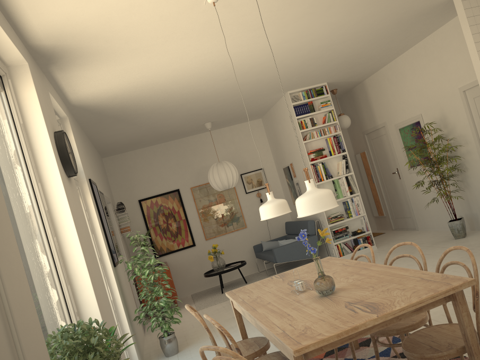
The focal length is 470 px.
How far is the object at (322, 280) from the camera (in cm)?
262.1
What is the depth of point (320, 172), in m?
7.804
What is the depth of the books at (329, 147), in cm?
790.7
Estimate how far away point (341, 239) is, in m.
7.786
